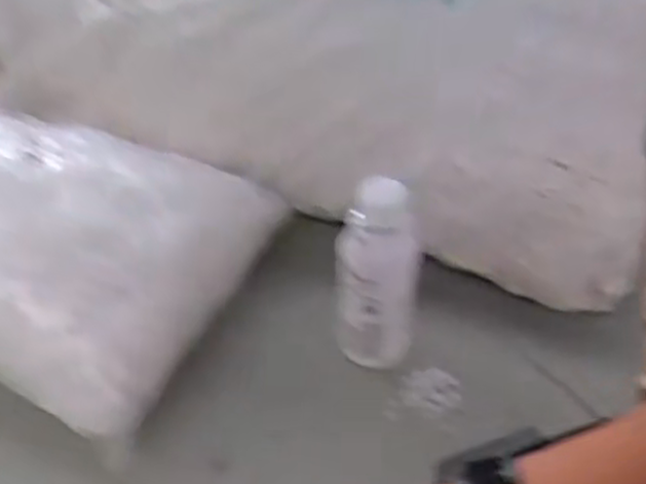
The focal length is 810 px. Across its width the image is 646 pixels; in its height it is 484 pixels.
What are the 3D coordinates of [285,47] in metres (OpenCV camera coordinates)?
(-0.037, -0.184, 0.800)

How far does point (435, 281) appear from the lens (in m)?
0.866

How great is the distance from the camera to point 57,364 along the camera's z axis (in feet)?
2.248

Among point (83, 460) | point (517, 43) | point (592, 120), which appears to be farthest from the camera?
point (592, 120)

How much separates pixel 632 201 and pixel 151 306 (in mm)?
464

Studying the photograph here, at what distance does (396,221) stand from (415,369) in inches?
6.42

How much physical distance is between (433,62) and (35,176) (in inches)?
14.90

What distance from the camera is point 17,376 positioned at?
69.9 cm

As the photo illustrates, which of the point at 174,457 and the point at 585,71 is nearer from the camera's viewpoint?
the point at 174,457

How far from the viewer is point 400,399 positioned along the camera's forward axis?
75.7cm

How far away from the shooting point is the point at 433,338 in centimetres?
79.0

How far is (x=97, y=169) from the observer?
30.76 inches

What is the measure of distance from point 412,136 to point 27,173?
367 mm

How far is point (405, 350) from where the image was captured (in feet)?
2.514

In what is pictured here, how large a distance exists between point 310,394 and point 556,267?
0.266 metres

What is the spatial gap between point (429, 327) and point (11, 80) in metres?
0.604

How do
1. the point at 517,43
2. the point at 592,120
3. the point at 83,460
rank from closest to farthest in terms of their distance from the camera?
the point at 83,460
the point at 517,43
the point at 592,120

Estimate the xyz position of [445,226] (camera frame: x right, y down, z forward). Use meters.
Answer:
(0.123, -0.014, 0.826)

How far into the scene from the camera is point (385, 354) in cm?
76.3

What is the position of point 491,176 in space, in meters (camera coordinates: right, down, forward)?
(0.156, -0.059, 0.764)

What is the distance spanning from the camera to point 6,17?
98.8 centimetres

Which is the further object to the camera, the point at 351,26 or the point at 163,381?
the point at 351,26
